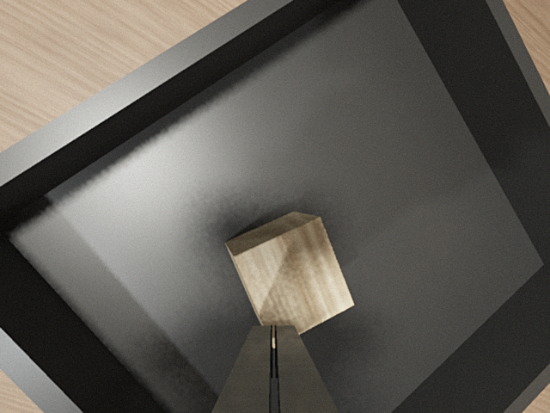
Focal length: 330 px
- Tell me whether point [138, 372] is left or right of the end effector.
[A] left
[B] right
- [A]
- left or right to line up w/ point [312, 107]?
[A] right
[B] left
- [A]
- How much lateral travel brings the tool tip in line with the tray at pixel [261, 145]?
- 0.5 cm to the left
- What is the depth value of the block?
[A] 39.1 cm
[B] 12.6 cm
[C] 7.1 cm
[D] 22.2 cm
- [B]
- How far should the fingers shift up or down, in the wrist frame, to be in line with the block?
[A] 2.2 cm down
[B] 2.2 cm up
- [B]
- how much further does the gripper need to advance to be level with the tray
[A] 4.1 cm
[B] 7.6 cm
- [A]
